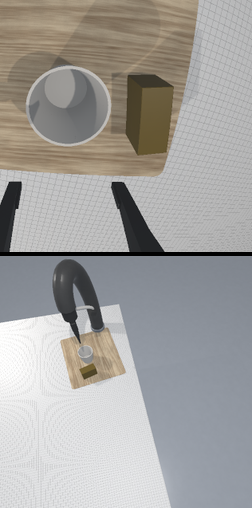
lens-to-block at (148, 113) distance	0.289 m.
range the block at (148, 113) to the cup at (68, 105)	0.105 m.
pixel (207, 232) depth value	0.521 m.
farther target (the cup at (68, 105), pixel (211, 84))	Pixel (211, 84).
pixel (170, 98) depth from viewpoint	0.289 m.
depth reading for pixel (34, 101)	0.252 m.
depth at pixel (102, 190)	0.397 m.
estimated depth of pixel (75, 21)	0.284 m.
